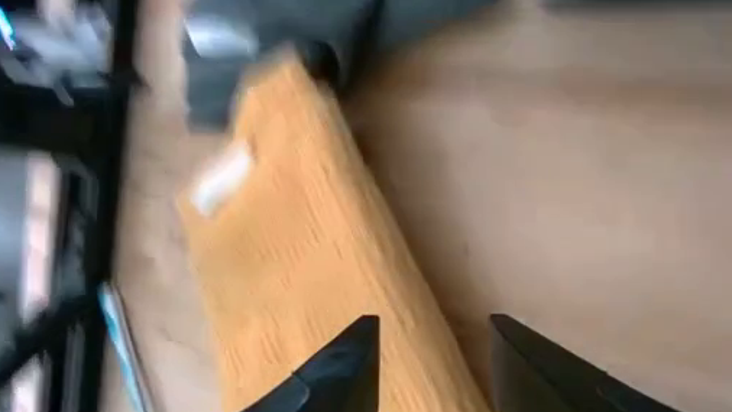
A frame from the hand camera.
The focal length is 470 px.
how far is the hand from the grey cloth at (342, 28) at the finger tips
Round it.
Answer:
0.16 m
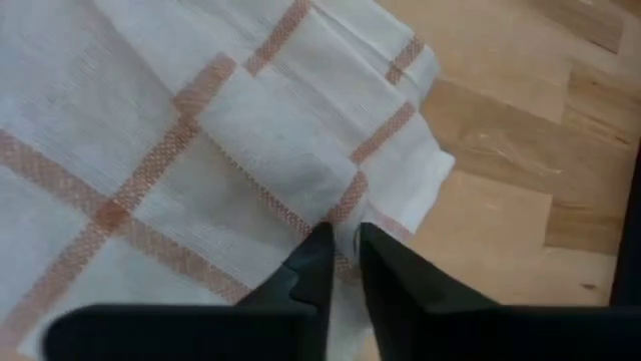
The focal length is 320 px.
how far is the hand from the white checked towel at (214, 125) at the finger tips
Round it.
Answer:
0.07 m
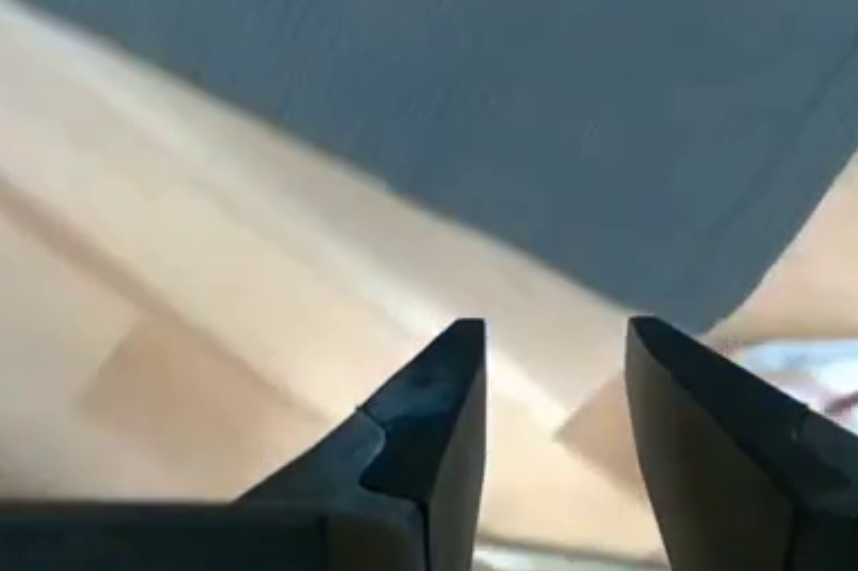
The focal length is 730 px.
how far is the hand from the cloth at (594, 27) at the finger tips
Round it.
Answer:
0.08 m
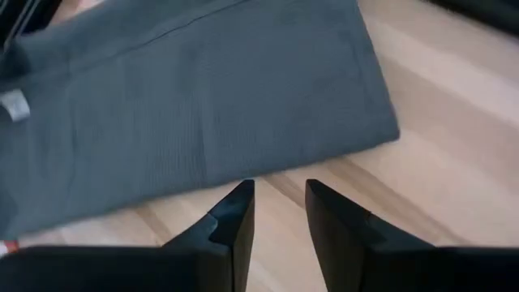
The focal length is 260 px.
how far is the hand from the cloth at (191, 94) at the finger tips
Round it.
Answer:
0.19 m
